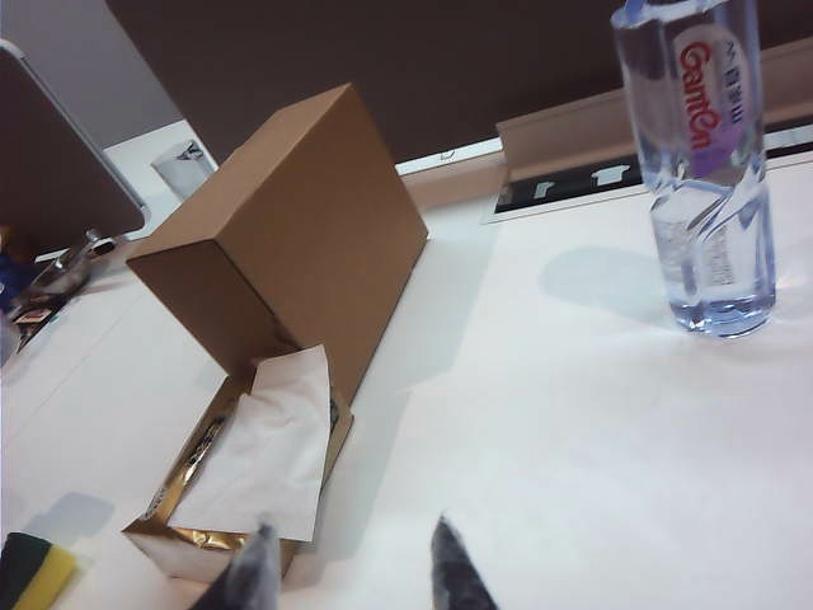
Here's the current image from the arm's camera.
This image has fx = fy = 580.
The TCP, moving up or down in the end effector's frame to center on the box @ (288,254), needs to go 10.3 cm down.
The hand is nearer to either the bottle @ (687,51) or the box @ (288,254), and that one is the bottle.
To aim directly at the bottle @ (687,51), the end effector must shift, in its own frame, up.
